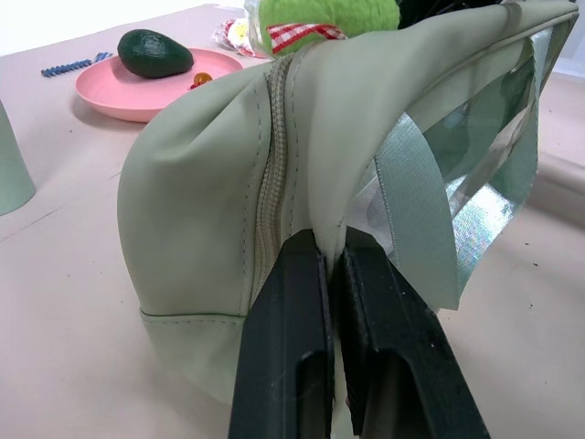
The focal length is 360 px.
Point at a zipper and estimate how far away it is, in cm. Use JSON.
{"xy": [271, 175], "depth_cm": 10.5}
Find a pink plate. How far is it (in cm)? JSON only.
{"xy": [146, 88], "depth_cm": 43.9}
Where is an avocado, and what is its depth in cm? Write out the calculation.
Location: (155, 52)
Endpoints: (120, 40), (185, 72)
Apparent size = sqrt((185 - 120)**2 + (72 - 40)**2) = 72 px
Real size ~ 8.4 cm
Depth = focal length * real size / apparent size = 360 * 8.4 / 72 = 42.0 cm
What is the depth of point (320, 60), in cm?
9.6
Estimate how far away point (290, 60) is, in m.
0.101
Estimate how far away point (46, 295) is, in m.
0.218
